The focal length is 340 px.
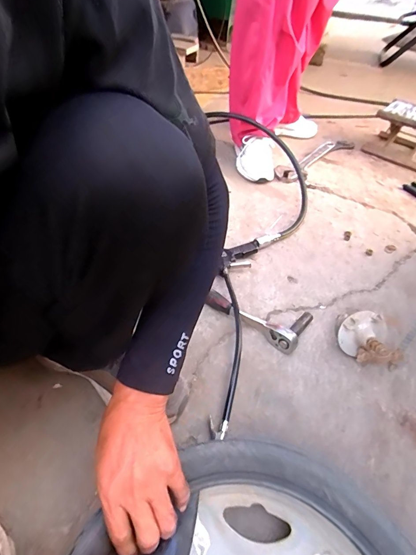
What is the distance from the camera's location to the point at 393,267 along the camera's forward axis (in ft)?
2.643

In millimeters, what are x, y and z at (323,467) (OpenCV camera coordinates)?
(132, 217, 396)

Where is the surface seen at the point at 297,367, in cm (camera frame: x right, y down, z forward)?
(15.4, 15.4, 58.8)

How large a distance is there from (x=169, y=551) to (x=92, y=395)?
0.841 feet

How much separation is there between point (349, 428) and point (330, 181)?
78.0cm

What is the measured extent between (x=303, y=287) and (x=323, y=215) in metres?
0.298

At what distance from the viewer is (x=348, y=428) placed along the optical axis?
52.5 cm

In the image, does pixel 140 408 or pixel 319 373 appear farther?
pixel 319 373

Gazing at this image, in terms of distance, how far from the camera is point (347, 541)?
1.192 feet

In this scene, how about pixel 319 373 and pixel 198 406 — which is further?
pixel 319 373

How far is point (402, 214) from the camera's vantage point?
38.87 inches

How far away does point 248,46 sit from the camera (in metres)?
0.823

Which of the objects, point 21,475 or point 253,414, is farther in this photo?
point 253,414

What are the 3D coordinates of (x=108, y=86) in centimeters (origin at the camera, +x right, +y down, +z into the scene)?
(-5.8, -11.2, 19.6)

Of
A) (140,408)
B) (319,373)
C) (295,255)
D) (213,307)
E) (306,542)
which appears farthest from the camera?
(295,255)

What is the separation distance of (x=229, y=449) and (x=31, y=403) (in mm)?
322

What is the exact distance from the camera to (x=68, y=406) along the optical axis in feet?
1.727

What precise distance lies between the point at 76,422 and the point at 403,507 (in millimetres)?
470

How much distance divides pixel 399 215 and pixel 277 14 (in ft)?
2.005

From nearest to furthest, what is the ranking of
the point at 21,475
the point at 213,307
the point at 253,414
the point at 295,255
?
the point at 21,475 < the point at 253,414 < the point at 213,307 < the point at 295,255

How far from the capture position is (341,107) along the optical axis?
163.6 cm

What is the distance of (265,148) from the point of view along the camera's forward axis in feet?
3.321

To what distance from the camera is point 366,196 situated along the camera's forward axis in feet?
3.337
